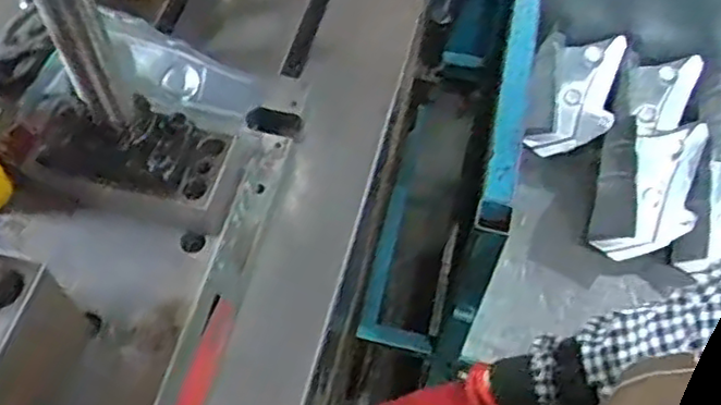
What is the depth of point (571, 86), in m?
1.31
